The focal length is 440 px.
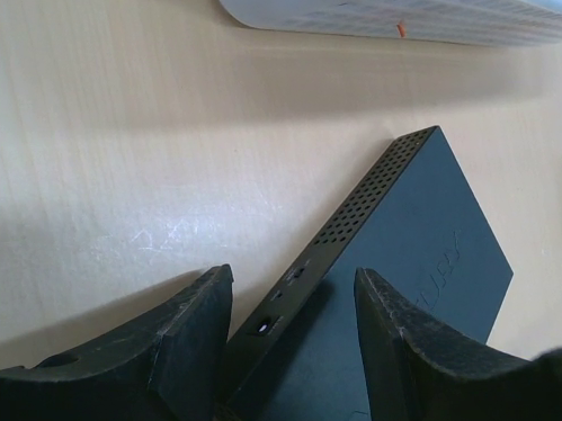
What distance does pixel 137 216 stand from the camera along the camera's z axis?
0.140 meters

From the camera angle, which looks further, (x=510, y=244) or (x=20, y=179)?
(x=510, y=244)

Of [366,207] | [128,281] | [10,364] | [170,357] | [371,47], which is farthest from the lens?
[371,47]

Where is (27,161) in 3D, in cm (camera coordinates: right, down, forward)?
(-6.9, -1.3, 12.4)

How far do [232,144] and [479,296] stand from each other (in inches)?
5.55

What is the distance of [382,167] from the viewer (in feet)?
0.670

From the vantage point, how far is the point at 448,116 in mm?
262

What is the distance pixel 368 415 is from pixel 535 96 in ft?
1.042

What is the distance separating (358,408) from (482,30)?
0.195 m

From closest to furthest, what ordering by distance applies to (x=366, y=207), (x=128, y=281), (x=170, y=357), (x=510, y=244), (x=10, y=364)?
1. (x=170, y=357)
2. (x=10, y=364)
3. (x=128, y=281)
4. (x=366, y=207)
5. (x=510, y=244)

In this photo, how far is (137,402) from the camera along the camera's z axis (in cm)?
7.0

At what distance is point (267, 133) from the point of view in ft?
0.578

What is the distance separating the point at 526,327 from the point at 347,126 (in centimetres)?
20.1

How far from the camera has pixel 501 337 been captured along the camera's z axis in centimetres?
26.6

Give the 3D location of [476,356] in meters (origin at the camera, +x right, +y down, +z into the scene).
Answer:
(0.033, 0.024, 0.070)

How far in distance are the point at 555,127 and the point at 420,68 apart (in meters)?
0.202

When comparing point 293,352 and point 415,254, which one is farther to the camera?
point 415,254

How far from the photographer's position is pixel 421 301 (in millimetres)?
181

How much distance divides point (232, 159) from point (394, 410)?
109mm

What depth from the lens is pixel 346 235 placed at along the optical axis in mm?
167

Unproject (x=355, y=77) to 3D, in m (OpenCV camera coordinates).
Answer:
(0.036, -0.065, 0.214)

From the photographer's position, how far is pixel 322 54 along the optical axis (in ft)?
0.662
